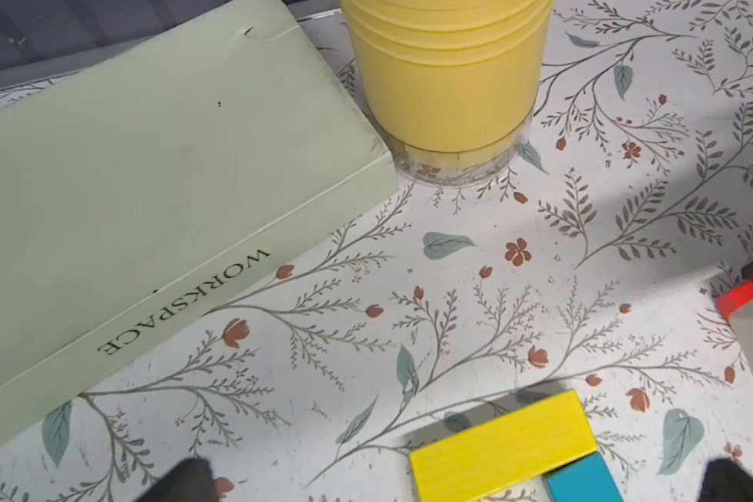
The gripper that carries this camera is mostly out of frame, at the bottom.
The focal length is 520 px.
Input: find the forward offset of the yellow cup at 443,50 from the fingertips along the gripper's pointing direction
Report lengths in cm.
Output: Approximately 17.4cm.
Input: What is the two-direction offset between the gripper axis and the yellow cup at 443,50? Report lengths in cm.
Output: Left: 0.5cm, up: 3.5cm.
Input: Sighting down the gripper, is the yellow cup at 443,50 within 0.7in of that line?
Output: No.
